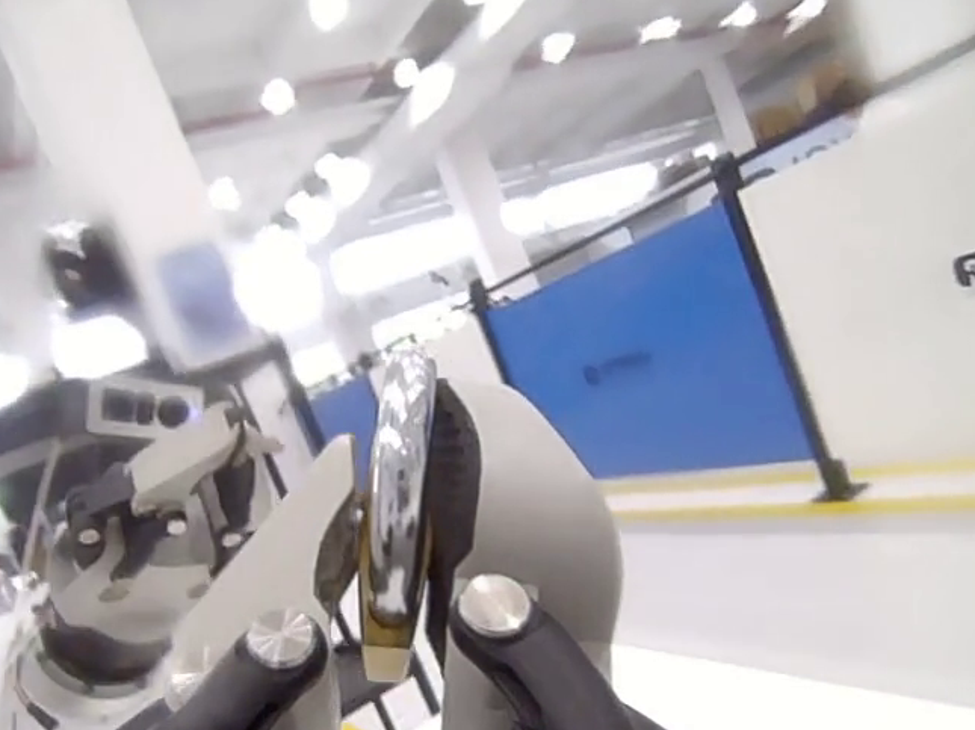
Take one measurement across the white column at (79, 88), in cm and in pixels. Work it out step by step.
Physical span ≈ 51.3 cm
Opposite edges: (28, 108), (152, 61)
Span in the image = √((152 − 28)² + (108 − 61)²) = 133 px
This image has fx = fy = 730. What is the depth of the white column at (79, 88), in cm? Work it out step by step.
Depth = focal length × physical span ÷ span in the image = 730 × 51.3 ÷ 133 = 281.6 cm
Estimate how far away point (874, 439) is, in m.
2.272
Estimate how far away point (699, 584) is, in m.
2.270
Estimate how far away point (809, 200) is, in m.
2.131
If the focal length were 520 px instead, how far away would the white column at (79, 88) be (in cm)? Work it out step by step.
Depth = focal length × physical span ÷ span in the image = 520 × 51.3 ÷ 133 = 200.6 cm
